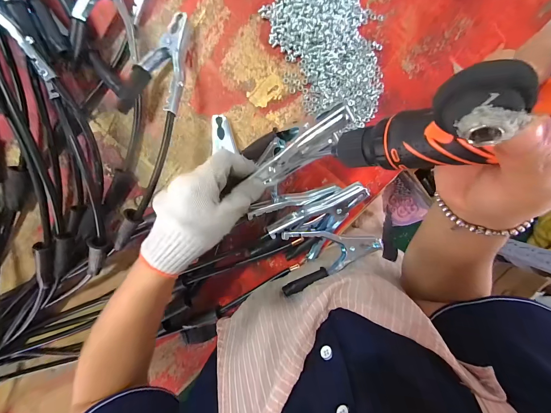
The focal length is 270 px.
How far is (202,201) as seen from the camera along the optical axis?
9.68 inches

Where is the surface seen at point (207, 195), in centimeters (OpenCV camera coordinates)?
(-6.3, -1.1, 24.8)

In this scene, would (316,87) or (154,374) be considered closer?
(316,87)

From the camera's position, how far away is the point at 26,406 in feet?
1.463

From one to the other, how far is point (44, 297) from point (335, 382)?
403 mm

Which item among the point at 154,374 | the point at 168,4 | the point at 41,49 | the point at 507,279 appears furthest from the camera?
the point at 507,279

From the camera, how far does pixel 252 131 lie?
38.6 cm

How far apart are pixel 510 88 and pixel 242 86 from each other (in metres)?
0.337

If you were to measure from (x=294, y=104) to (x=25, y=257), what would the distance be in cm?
46.7

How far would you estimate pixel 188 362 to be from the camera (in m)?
0.438

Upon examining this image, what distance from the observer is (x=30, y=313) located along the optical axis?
0.378 m

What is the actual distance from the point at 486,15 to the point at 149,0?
1.554 ft

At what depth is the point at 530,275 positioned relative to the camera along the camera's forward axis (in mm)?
1099

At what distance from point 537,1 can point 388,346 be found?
525mm

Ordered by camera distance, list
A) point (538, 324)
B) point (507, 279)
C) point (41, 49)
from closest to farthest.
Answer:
point (538, 324), point (41, 49), point (507, 279)

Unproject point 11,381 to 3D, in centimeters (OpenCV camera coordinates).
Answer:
(-42.0, 27.9, 42.3)

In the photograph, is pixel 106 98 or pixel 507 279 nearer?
pixel 106 98

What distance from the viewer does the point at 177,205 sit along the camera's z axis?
24.5 cm

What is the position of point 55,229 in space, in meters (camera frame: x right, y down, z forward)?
(-0.285, 0.030, 0.344)

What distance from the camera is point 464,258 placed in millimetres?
229

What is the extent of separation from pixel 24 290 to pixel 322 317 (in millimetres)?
428

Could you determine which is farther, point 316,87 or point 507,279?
point 507,279

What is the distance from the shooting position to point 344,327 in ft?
0.788
